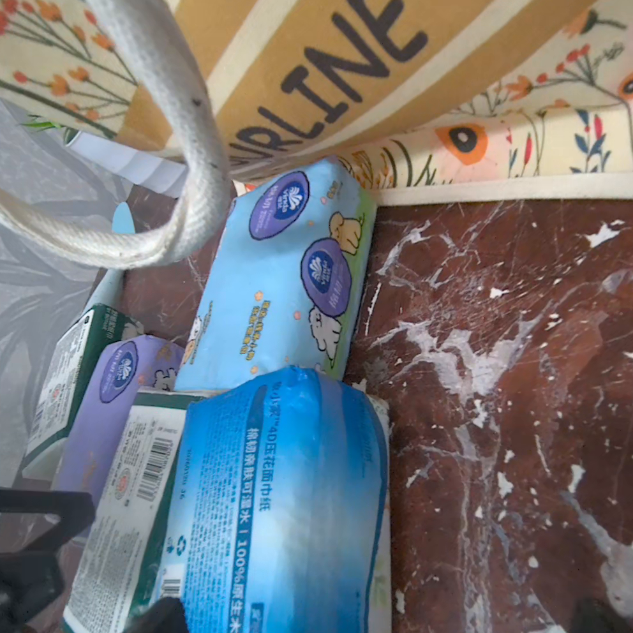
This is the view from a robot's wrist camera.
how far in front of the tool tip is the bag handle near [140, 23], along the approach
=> about 2.5in
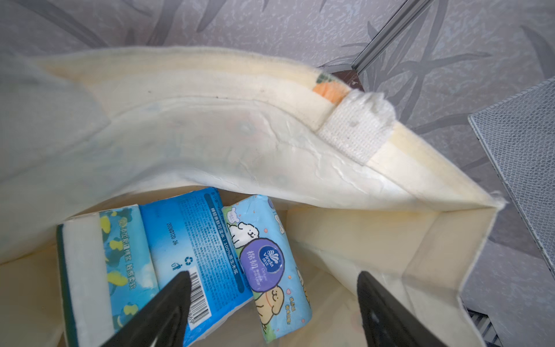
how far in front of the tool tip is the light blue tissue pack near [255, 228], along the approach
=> about 4.2in
